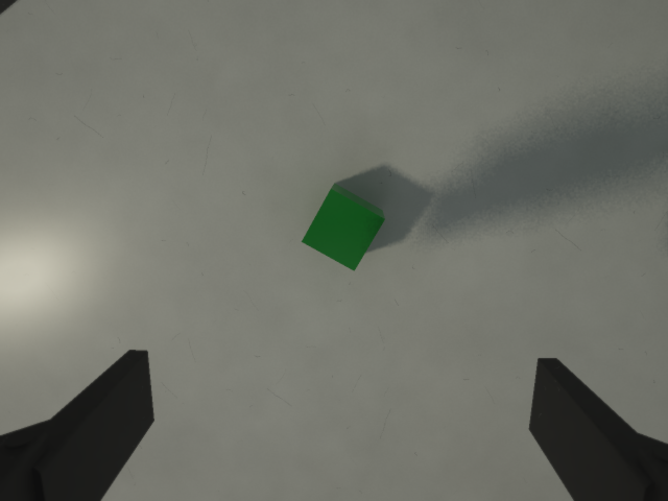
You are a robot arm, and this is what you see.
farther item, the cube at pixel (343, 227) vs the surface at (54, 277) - The surface at (54, 277).
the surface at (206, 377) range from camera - 23.5 centimetres.
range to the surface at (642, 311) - 21.4 centimetres.
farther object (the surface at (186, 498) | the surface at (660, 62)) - The surface at (186, 498).
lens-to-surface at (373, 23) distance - 19.3 centimetres.
